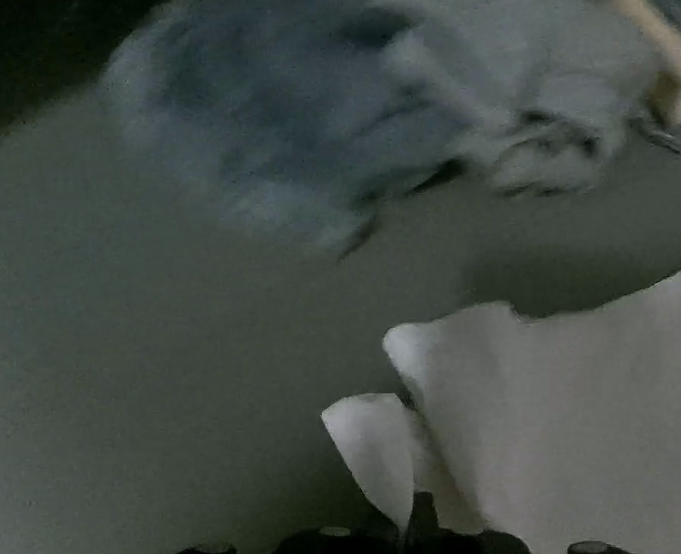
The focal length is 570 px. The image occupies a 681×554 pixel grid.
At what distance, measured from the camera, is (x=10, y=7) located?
316mm

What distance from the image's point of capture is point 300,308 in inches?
9.61

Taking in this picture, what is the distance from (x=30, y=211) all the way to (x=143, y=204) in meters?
0.055

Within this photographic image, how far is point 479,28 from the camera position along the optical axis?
0.262 m

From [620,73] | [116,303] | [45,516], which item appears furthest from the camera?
[620,73]

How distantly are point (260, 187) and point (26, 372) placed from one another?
0.130 metres

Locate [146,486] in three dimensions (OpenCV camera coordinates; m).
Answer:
(-0.069, 0.070, 0.182)

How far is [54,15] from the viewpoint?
1.065 feet

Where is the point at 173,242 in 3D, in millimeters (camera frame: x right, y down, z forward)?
(-74, -17, 249)

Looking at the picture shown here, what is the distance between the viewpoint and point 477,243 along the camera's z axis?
0.300 metres

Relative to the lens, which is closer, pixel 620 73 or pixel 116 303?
pixel 116 303

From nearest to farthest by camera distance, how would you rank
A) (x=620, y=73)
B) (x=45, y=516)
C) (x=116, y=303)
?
(x=45, y=516), (x=116, y=303), (x=620, y=73)

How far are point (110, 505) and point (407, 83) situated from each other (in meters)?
0.227

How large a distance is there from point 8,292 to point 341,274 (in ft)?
0.485

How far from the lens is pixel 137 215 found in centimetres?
25.4

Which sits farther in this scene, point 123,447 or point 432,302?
point 432,302

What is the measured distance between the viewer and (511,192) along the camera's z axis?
1.111 feet

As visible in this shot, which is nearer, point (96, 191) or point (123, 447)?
point (123, 447)

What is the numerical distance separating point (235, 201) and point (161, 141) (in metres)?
0.050

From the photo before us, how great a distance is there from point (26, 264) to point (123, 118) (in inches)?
4.07

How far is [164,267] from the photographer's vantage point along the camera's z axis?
24.0 cm

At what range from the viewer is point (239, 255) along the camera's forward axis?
254 mm

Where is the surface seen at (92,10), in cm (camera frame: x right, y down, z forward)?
(-16.6, -18.3, 32.8)
